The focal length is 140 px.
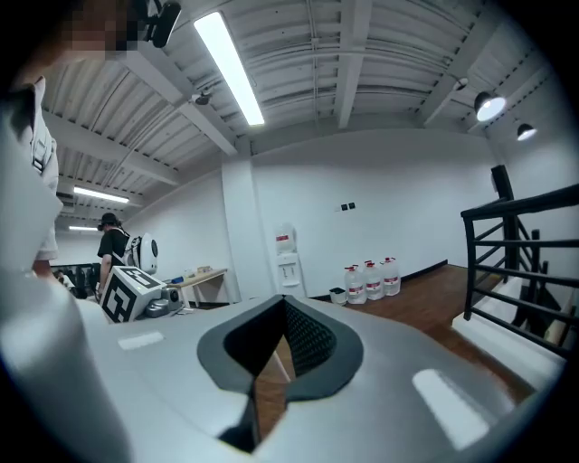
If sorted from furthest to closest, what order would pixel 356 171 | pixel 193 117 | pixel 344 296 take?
pixel 356 171 > pixel 344 296 > pixel 193 117

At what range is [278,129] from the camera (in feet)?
6.959

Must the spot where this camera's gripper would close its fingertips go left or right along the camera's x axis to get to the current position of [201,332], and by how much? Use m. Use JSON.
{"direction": "left", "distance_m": 0.043}

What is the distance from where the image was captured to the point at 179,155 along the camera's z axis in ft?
6.618

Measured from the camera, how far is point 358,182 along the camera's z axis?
1.906 m

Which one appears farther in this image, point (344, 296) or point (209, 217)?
point (209, 217)

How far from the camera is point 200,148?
6.838 feet

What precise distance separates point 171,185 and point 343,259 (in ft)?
12.610

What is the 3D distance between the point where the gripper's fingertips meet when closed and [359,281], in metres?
1.955

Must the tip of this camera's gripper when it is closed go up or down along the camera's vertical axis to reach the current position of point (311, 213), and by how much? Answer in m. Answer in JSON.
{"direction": "up", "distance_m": 0.273}

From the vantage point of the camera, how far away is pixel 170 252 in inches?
96.17

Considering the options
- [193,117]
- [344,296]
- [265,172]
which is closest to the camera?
[193,117]

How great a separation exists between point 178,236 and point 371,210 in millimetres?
3606

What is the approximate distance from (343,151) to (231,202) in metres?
1.976

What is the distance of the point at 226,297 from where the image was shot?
7.180 ft

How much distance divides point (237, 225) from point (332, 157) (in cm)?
183.5

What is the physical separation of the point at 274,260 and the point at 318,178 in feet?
4.767

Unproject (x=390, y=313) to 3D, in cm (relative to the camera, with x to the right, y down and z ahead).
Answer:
(116.4, 95.3, 116.0)

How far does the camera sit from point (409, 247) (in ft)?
5.596

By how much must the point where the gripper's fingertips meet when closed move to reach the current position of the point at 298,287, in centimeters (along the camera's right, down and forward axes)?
(17.7, 74.1, 164.3)

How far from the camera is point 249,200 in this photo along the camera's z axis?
6.494 feet

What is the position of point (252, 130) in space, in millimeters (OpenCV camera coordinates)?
(-578, -1687, 2021)

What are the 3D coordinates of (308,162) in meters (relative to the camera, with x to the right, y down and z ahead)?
(0.362, -1.063, 2.046)

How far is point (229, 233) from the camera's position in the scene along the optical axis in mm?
2002

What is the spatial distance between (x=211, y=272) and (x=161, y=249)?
1.786 m

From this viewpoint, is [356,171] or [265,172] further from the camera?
[265,172]

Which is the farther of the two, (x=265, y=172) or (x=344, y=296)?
(x=265, y=172)
